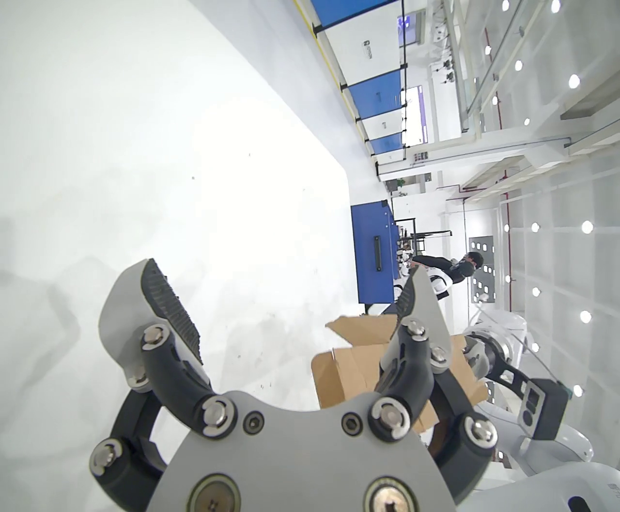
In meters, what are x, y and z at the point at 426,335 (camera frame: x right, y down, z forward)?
(0.046, 0.027, 0.084)

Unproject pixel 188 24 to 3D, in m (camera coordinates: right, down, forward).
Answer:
(-0.112, -0.237, 0.211)

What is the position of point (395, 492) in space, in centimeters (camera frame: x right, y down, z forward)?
(2.1, 5.1, 4.7)

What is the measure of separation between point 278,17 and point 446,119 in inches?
211.12

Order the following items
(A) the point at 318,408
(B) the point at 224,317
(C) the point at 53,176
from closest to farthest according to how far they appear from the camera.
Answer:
(C) the point at 53,176, (B) the point at 224,317, (A) the point at 318,408

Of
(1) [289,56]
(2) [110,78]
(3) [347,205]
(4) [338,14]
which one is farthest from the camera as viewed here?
(4) [338,14]

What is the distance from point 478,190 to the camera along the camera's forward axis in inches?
264.21

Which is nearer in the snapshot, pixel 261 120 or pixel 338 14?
pixel 261 120

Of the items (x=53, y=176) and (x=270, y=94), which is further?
(x=270, y=94)

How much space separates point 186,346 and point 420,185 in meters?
8.007

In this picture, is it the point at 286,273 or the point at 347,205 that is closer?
the point at 286,273

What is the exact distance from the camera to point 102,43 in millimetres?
142

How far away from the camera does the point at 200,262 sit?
8.59 inches

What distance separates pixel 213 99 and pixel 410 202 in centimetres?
776.1

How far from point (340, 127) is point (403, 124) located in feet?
7.902

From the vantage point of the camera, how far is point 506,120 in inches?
201.55

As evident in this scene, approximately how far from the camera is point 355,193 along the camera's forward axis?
14.242 feet

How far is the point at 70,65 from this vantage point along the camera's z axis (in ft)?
0.412

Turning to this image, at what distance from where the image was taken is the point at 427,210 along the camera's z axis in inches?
271.84

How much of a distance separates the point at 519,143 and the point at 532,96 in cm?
95.9

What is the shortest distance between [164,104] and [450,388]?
0.268m

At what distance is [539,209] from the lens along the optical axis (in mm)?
5497

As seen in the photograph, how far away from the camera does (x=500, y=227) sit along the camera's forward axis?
6498 mm
